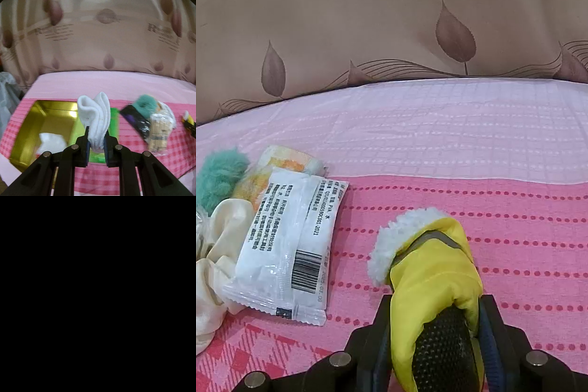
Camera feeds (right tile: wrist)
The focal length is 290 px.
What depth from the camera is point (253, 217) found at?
0.558 ft

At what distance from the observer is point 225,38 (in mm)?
390

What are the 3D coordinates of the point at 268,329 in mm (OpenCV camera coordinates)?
(-73, 72, 142)

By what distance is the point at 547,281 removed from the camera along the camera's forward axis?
12.6 centimetres

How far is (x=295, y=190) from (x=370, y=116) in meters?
0.157

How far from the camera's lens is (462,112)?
0.277 m

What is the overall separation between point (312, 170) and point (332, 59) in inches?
9.12

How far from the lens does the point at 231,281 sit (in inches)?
5.41

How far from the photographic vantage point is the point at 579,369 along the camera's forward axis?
88 millimetres

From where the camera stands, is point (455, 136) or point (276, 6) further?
point (276, 6)

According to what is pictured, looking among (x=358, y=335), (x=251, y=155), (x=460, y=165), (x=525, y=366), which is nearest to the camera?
(x=525, y=366)

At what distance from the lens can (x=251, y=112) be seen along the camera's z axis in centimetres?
46.3

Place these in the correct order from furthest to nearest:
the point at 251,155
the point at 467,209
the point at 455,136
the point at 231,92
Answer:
the point at 231,92, the point at 251,155, the point at 455,136, the point at 467,209

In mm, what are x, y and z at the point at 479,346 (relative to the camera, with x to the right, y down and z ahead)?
(29, 52, 88)

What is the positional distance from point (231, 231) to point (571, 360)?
192mm

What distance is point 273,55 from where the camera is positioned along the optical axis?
1.301 feet

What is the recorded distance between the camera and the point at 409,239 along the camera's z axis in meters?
0.114

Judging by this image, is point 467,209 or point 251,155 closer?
point 467,209

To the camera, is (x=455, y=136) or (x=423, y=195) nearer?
(x=423, y=195)

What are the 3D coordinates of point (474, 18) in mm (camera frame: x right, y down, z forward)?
(85, -211, 284)

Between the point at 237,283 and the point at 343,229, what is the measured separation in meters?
0.077

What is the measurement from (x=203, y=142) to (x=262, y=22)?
22.7 cm

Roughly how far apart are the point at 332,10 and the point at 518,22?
23.9cm
